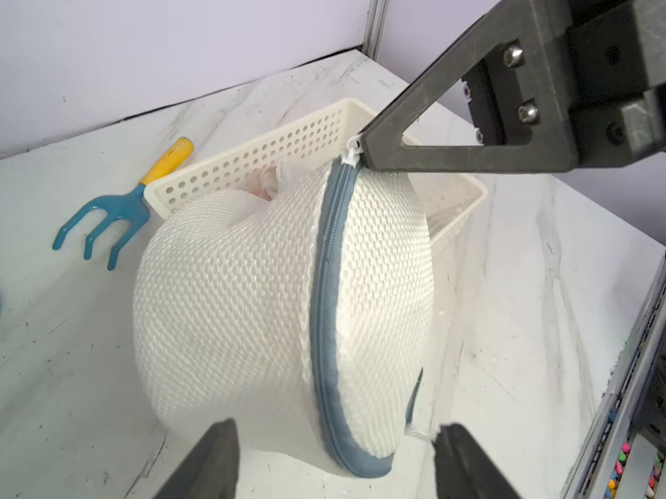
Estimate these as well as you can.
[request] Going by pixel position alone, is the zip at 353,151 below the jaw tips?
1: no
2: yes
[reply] 1: no
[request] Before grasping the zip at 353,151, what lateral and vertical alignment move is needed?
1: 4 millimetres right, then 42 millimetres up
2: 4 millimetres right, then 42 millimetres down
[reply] 1: 4 millimetres right, then 42 millimetres up
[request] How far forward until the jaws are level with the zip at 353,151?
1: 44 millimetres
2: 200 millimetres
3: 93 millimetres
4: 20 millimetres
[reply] 3: 93 millimetres
